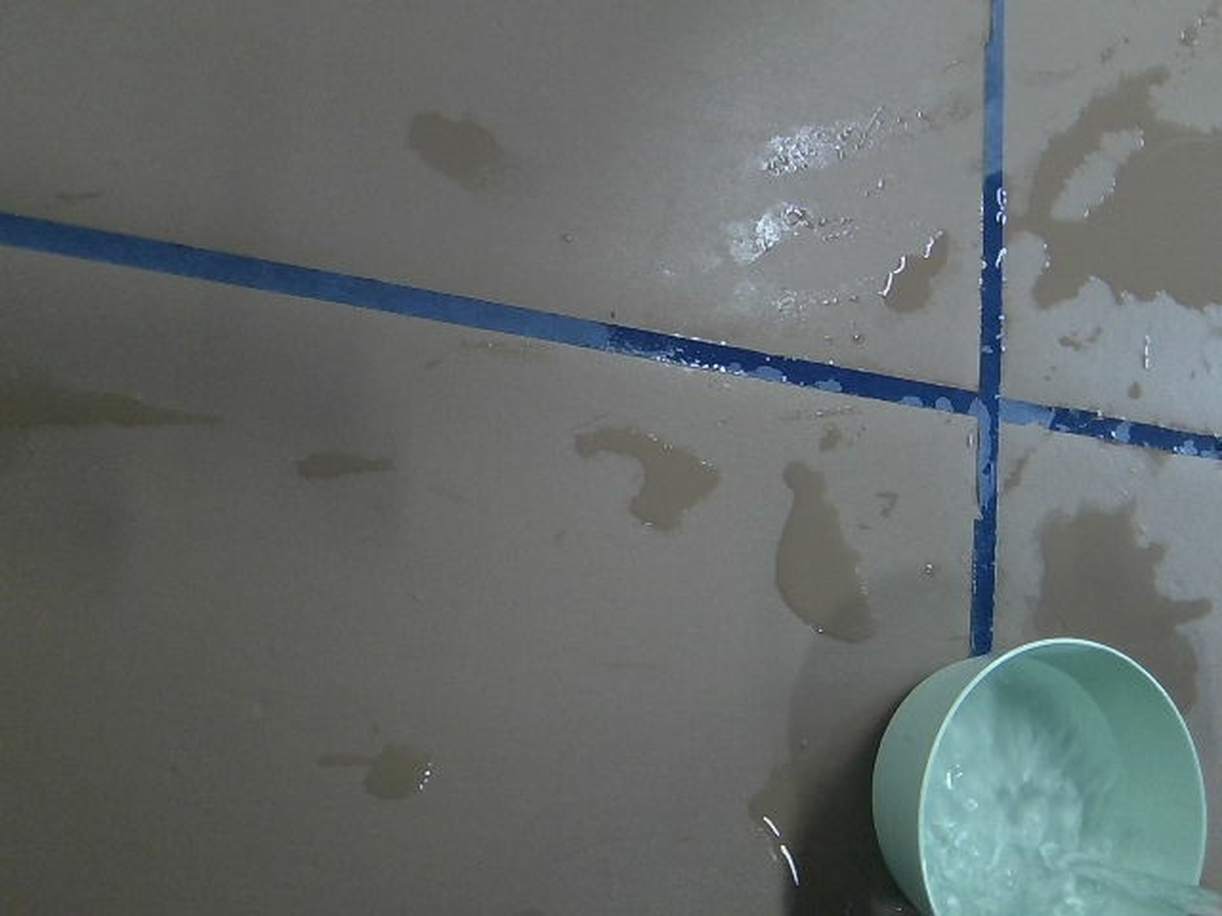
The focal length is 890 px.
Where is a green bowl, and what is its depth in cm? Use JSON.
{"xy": [1117, 733], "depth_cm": 33.1}
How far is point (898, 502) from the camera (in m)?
0.34
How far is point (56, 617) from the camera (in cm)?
25.2
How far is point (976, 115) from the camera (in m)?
0.37
